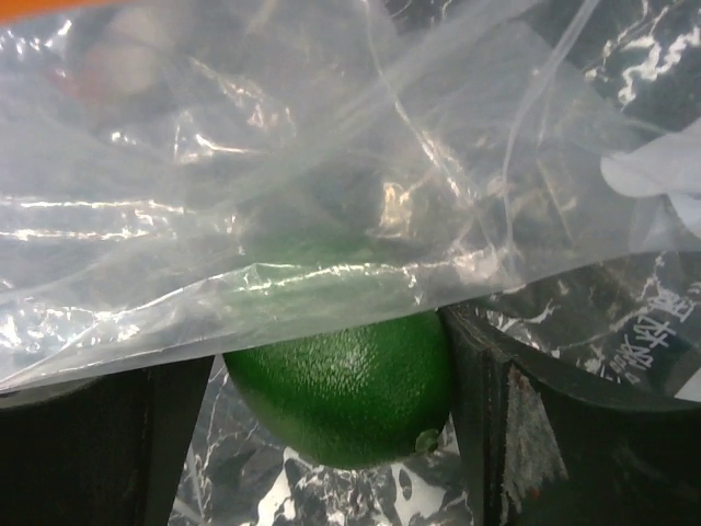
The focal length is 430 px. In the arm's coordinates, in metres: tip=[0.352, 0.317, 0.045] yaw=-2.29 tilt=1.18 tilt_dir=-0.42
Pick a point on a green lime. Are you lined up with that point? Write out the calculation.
Green lime: at (345, 388)
Going straight down, the gripper lands at: (371, 321)
Error right in the image: about 0.026 m (measured in the arm's xy plane; from this camera angle, the point appears left of the landing spot)
Error up in the image: about -0.022 m
Image right, in the arm's axes = (cos(yaw), sin(yaw)) = (cos(-2.29), sin(-2.29)) = (-0.659, -0.752)
Image up, in the arm's axes = (-sin(yaw), cos(yaw)) = (0.752, -0.659)
Move = error right * image right + error up * image up = 0.026 * (-0.659, -0.752) + (-0.022) * (0.752, -0.659) = (-0.034, -0.005) m
Target = tip + move = (0.352, 0.317) + (-0.034, -0.005) = (0.318, 0.312) m
Distance to move = sqrt((-0.034)^2 + (-0.005)^2) = 0.034 m
Lined up (within 0.02 m)? 0.034 >= 0.02, so no
